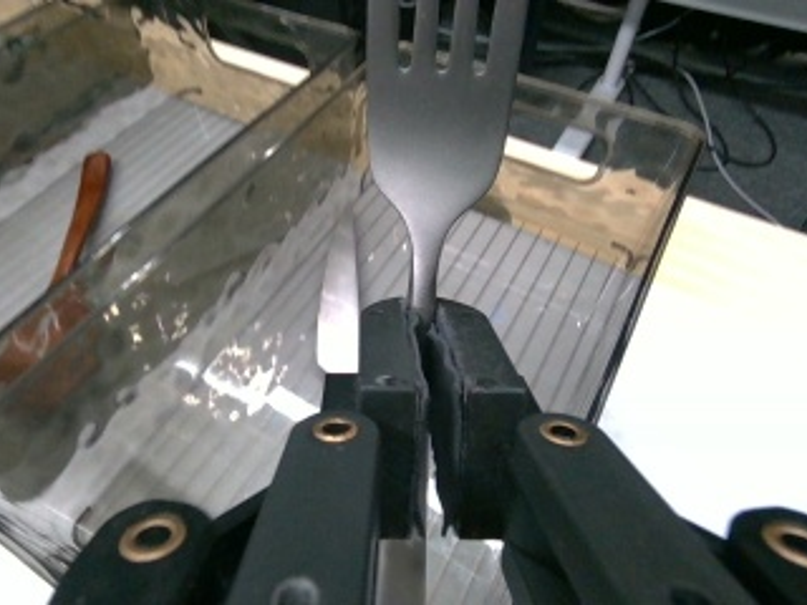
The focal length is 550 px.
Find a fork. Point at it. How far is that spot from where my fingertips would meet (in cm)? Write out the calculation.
Where the fingertips would meet: at (405, 334), depth ≈ 11.2 cm
Fork: at (442, 119), depth ≈ 9.3 cm
Ahead = object depth - fingertip depth = 9.3 - 11.2 = -1.9 cm
Right of the fingertips ≈ 0.5 cm
Down from the fingertips ≈ -3.8 cm
Straight-line distance = sqrt(ahead^2 + right^2 + down^2) = sqrt((-1.9)^2 + 0.5^2 + (-3.8)^2) = 4.3 cm
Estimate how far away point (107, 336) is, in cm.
18.9
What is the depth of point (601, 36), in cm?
170.5
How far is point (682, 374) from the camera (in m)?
0.241
